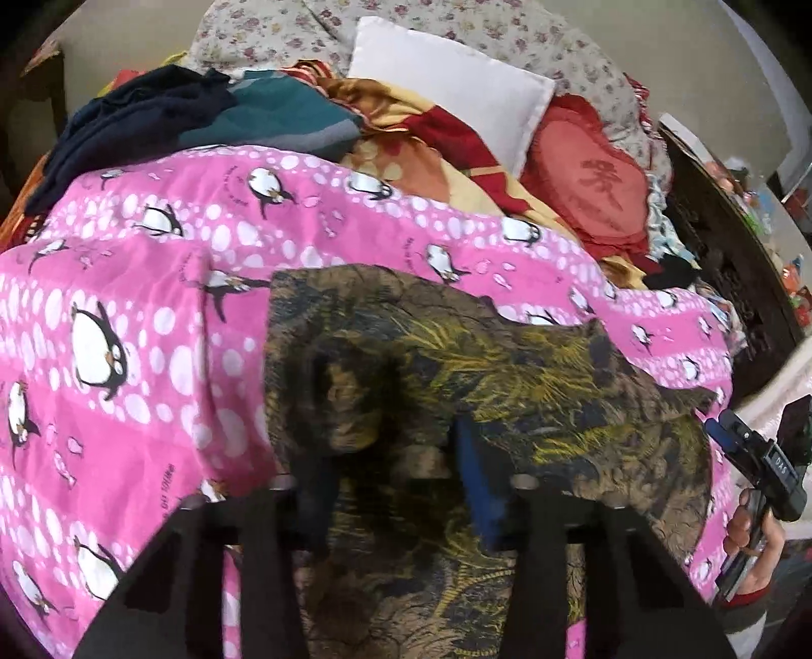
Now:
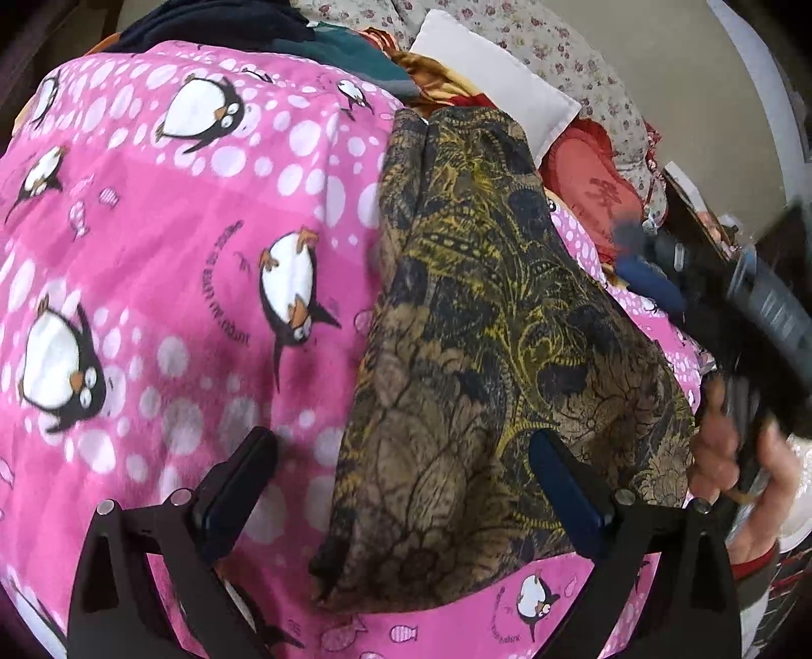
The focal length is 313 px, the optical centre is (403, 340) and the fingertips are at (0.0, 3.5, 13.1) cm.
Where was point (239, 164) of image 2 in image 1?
[146, 412]
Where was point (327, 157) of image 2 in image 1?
[208, 390]
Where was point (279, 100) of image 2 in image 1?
[147, 327]
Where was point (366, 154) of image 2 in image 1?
[245, 368]
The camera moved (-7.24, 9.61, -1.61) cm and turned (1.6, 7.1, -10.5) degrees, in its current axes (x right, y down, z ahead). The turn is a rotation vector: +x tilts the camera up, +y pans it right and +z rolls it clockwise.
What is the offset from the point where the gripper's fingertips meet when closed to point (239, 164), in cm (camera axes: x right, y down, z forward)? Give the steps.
Same point in image 1: (146, 412)
Lens distortion: too large to triangulate
Depth by eye ≈ 11.4 cm
Right of the camera ≈ -7.7 cm
Down from the camera ≈ -8.2 cm
Offset = (right, down, depth) − fingertips = (-7.7, -8.2, 11.4) − (0.0, 3.5, 13.1) = (-7.7, -11.7, -1.7) cm
Between the fingers? no
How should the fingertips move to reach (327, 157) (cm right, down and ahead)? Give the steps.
Same point in image 1: (208, 390)
Lens distortion: too large to triangulate
Depth by eye ≈ 12.5 cm
Right of the camera ≈ -3.6 cm
Down from the camera ≈ -8.6 cm
Offset = (right, down, depth) − fingertips = (-3.6, -8.6, 12.5) − (0.0, 3.5, 13.1) = (-3.6, -12.1, -0.6) cm
Between the fingers? no
